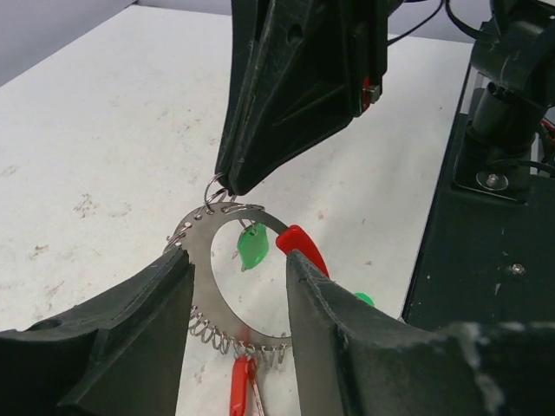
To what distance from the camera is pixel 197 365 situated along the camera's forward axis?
0.292 m

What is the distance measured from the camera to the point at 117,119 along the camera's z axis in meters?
0.526

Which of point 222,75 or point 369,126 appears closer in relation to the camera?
point 369,126

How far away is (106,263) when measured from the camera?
0.359m

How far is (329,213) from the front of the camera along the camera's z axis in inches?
15.49

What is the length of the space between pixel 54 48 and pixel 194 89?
14.69 inches

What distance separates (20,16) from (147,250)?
57.9cm

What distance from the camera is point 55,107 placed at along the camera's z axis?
0.556 m

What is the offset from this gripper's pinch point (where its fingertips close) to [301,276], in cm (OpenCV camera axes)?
(2.3, 0.1, -3.8)

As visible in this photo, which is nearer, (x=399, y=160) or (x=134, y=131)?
(x=399, y=160)

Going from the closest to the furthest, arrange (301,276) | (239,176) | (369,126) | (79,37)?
(301,276), (239,176), (369,126), (79,37)

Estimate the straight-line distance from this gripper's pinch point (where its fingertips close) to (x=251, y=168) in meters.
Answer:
0.057

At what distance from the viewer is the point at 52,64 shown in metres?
0.650

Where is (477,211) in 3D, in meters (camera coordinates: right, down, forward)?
(0.199, 0.003, 0.388)

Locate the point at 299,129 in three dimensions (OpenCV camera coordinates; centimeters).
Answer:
(1.1, -4.1, 20.1)

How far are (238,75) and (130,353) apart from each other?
14.9 centimetres

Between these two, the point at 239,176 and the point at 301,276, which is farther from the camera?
the point at 239,176

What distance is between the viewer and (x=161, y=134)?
496mm

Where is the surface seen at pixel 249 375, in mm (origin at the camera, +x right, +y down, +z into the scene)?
(-22, 129, 285)

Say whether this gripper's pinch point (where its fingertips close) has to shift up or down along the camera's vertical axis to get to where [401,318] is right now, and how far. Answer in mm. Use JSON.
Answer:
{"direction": "down", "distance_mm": 72}

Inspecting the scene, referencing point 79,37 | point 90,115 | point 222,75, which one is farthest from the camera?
point 79,37

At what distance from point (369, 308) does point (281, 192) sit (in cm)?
32.9

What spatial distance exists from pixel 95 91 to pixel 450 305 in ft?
1.882

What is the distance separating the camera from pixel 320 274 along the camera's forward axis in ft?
0.367

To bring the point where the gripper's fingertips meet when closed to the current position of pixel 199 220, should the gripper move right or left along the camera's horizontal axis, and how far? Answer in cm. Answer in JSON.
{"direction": "left", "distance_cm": 2.2}

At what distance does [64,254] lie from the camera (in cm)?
36.8

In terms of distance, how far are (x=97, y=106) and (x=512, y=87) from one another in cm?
53.0
